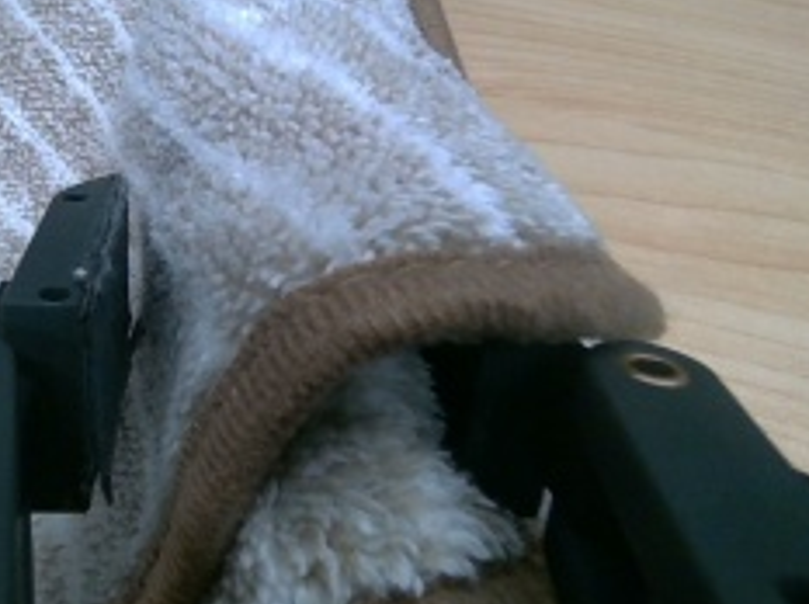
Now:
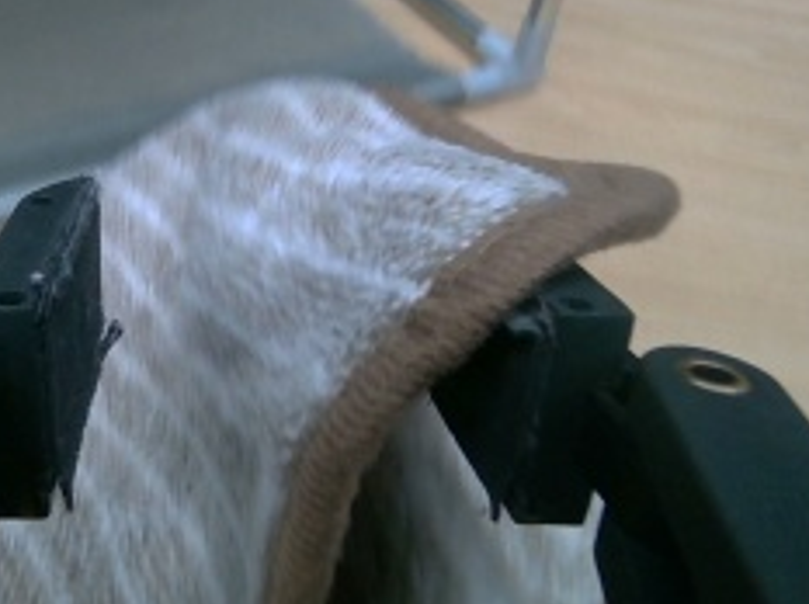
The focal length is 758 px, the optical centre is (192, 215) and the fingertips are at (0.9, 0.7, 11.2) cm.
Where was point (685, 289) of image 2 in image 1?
[697, 116]
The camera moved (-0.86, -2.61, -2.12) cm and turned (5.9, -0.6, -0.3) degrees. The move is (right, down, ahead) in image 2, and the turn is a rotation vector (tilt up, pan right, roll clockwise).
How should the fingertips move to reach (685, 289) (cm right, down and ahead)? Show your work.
In image 1: (697, 116)
Lens distortion: small
With the camera's turn undone = (697, 116) rotated by (-5.9, 0.6, 0.3) degrees = (705, 197)
Disparity in y = 197 - 289 = -92 px
Pixels from centre = 197 - 215 = -18 px
Depth = (focal length · move down - pixels from centre · move ahead) / disparity = (758 · (-2.61) - (-18) · (-2.12)) / (-92) = (-1978.38 - 38.16) / (-92) = -2016.54 / (-92) = 21.9 cm
Right of the camera ≈ 14.4 cm
Down from the camera ≈ 2.2 cm
From the fingertips = (right, down, depth) - fingertips = (14.4, 2.2, 21.9) - (0.9, 0.7, 11.2) = (13.5, 1.5, 10.7) cm
Would closing now pinch that exact spot? no
